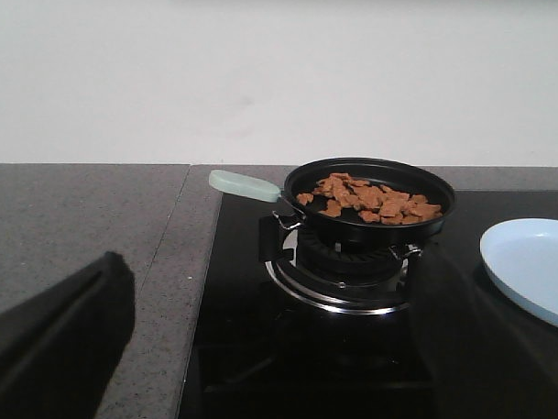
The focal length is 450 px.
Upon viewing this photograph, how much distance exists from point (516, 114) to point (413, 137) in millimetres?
158

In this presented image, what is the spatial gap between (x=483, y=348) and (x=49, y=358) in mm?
72

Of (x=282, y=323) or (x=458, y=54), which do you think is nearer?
(x=282, y=323)

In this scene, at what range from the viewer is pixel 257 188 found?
0.39 meters

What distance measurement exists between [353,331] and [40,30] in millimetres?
570

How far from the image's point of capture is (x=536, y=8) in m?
0.61

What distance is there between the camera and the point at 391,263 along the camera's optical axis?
427mm

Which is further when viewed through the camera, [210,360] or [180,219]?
[180,219]

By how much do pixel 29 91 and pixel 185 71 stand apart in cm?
22.7

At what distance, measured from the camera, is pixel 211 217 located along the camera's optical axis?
568mm

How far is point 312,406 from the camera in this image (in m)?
0.32

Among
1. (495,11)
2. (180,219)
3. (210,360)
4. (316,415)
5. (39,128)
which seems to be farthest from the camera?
(39,128)

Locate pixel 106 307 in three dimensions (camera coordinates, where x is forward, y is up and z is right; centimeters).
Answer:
(8.7, -1.8, -3.2)

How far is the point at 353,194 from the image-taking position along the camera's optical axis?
0.46 meters

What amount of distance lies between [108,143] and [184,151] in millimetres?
115

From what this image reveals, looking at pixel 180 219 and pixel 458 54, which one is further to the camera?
pixel 458 54

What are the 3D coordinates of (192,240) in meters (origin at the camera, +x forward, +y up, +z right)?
(0.521, -0.036, -0.099)

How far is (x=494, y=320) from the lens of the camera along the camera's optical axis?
8.1 centimetres

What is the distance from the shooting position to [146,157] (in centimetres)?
71.0

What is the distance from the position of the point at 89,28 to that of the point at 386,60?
16.45 inches

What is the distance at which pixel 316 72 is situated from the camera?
0.65 meters

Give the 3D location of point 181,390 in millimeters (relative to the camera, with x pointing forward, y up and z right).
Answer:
(333, -130, -70)

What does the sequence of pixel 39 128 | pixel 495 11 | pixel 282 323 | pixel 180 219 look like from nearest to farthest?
pixel 282 323 → pixel 180 219 → pixel 495 11 → pixel 39 128
